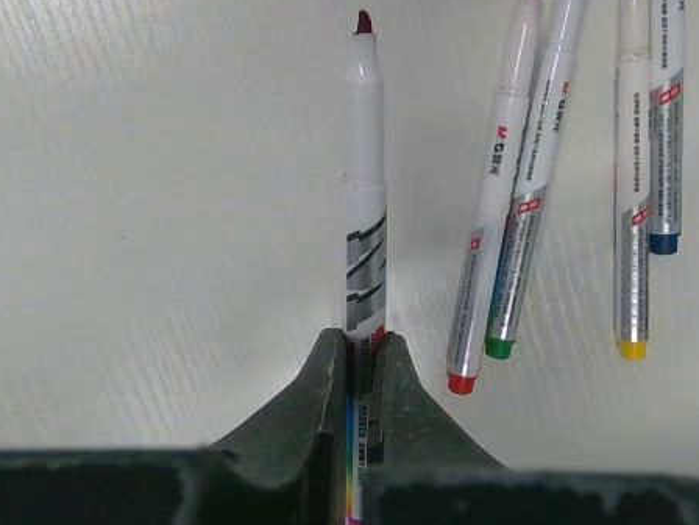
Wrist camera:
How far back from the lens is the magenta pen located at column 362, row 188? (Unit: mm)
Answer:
Around 129 millimetres.
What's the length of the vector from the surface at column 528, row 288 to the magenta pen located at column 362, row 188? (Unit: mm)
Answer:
Around 98 millimetres.
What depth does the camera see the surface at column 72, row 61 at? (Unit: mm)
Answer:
Around 181 millimetres.
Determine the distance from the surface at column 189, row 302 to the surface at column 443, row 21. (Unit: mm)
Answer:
Around 118 millimetres.
